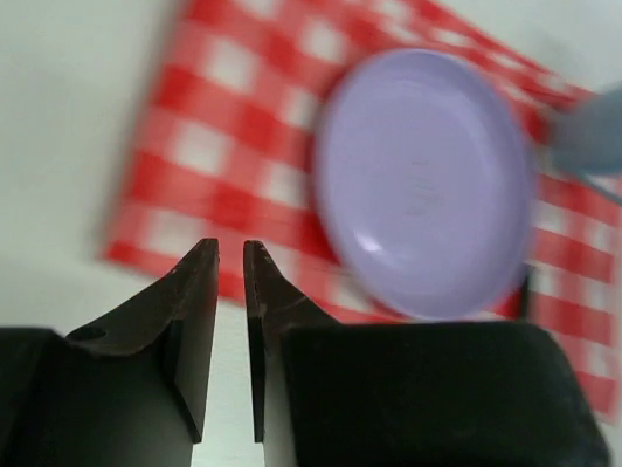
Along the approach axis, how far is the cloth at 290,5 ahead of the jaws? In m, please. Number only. 0.210
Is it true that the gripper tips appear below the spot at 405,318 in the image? no
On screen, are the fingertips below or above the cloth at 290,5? below
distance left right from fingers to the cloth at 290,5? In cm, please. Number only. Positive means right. +3.0
